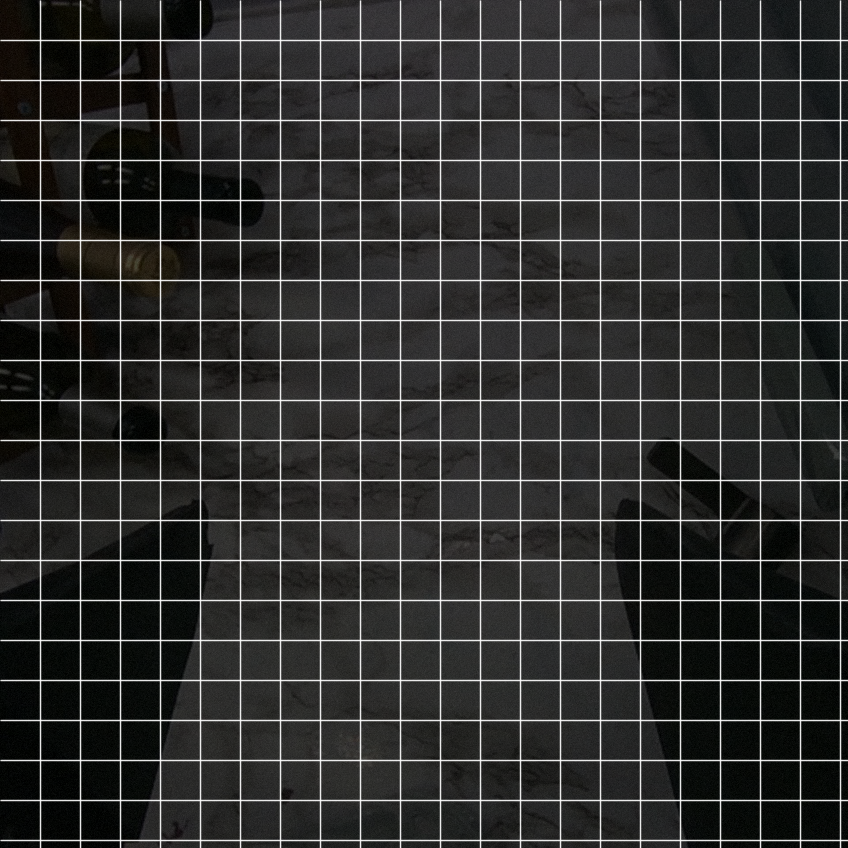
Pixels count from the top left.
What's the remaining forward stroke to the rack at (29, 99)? about 348 mm
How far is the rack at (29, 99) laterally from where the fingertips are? 244 mm to the left
